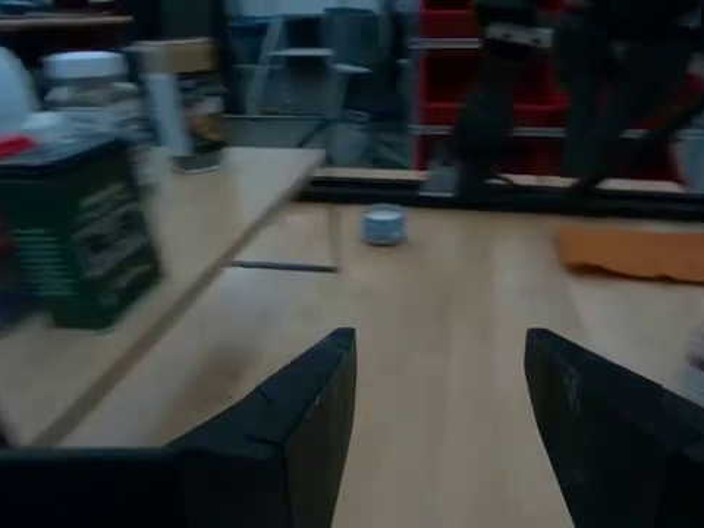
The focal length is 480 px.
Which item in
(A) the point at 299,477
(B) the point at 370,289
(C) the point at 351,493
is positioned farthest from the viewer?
(B) the point at 370,289

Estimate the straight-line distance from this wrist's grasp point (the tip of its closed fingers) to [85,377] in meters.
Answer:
0.171

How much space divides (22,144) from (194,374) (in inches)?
9.60

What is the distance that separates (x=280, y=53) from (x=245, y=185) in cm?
457.1

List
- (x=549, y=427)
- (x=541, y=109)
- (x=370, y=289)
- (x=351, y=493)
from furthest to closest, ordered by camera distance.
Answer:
1. (x=541, y=109)
2. (x=370, y=289)
3. (x=351, y=493)
4. (x=549, y=427)

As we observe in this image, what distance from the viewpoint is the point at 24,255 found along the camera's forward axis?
22.2 cm

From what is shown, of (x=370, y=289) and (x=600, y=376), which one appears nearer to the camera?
(x=600, y=376)

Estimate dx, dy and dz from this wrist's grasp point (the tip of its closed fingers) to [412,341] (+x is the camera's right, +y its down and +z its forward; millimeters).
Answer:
(38, 54, 344)

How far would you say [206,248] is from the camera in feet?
1.042

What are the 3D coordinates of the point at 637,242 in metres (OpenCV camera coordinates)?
(0.380, -0.029, 0.596)

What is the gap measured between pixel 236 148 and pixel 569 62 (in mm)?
367

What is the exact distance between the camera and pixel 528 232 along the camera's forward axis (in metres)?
0.652

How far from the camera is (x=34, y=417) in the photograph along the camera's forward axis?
0.193 m

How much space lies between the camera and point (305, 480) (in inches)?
2.67

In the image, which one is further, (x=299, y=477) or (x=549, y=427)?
(x=549, y=427)

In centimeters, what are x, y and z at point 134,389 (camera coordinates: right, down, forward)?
(-18.3, 10.6, 41.8)

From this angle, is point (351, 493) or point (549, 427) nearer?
point (549, 427)

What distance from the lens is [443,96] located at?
209.6cm

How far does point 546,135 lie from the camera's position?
2025 mm

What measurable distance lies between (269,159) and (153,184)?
0.112m

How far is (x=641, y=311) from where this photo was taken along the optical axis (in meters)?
0.470

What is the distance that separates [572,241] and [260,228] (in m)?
0.438

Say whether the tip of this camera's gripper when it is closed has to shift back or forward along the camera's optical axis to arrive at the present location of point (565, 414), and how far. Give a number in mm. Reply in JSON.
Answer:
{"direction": "back", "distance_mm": 25}

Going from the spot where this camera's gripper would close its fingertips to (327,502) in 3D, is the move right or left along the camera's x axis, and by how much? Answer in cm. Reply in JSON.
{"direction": "left", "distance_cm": 2.5}

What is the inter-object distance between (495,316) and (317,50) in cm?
449.1

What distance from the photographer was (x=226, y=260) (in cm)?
31.4

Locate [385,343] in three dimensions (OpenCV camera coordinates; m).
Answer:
(0.032, 0.076, 0.452)
